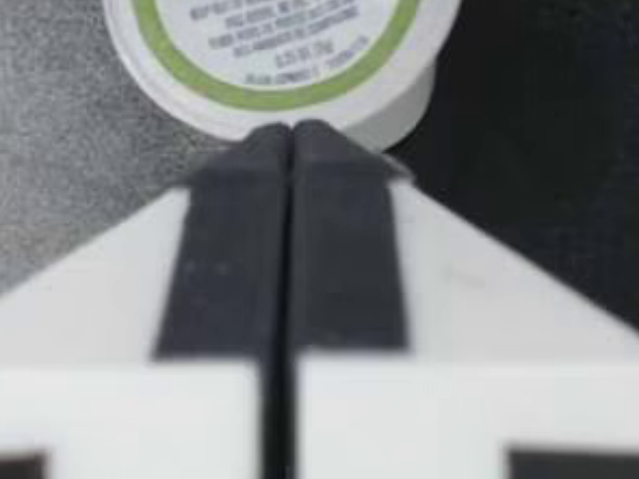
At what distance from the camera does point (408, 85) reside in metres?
0.186

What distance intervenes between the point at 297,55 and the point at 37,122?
0.180ft

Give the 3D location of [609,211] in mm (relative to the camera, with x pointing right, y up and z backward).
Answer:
(43, 4, -209)

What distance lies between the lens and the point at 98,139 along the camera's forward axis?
221 mm

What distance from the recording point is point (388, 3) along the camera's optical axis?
188 mm

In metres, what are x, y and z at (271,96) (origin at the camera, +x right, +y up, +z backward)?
(-0.007, 0.020, -0.188)

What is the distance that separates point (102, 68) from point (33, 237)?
0.030m

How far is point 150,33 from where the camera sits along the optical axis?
7.61 inches

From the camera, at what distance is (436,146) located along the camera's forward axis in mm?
214

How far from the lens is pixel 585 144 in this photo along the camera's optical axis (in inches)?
8.32

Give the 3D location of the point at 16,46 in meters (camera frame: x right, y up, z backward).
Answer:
(-0.050, 0.032, -0.226)

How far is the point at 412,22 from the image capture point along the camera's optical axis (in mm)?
187

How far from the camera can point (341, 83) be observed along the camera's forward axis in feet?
0.615

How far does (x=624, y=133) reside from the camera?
0.692ft
